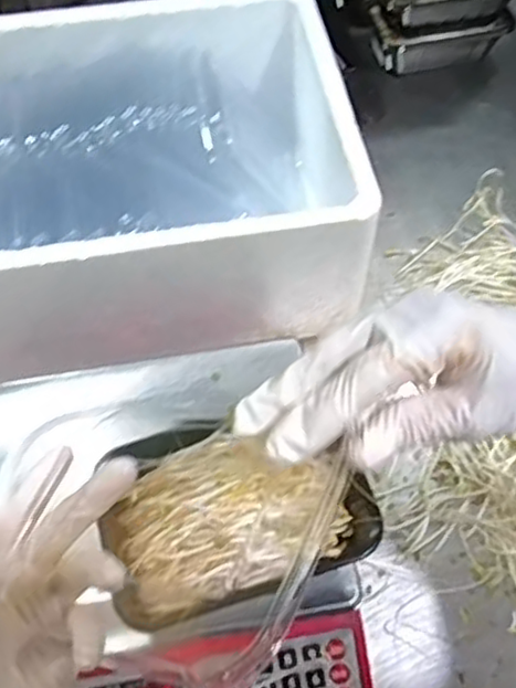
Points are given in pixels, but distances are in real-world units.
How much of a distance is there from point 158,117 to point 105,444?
0.315m

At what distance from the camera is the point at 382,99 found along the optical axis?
928 mm

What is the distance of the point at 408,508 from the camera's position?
0.678 m

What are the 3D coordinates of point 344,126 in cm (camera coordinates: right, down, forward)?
(7.7, -19.5, 63.8)

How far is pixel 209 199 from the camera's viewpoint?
75.5 centimetres

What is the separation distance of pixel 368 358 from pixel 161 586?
26.0 cm

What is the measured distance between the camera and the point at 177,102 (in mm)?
683

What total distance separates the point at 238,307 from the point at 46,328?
175 mm

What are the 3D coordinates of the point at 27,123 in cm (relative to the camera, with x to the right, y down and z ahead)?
(-24.6, -23.6, 75.8)

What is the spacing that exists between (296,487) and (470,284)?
39.9cm

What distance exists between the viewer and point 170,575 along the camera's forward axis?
483mm

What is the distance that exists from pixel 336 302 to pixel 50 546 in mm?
392

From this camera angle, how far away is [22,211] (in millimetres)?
632

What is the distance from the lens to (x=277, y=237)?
23.98 inches

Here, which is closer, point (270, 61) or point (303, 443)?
point (303, 443)

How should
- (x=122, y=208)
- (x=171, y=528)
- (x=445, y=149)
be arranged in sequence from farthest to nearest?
1. (x=445, y=149)
2. (x=122, y=208)
3. (x=171, y=528)

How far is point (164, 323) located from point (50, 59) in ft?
0.996

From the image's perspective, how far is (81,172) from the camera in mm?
665

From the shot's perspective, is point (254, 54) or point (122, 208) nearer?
point (122, 208)

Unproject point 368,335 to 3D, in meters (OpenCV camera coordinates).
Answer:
(0.047, -0.004, 0.313)

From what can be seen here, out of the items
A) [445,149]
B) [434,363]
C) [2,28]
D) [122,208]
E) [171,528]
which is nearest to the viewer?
[434,363]

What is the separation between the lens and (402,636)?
62.7 cm

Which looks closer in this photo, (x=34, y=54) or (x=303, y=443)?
(x=303, y=443)
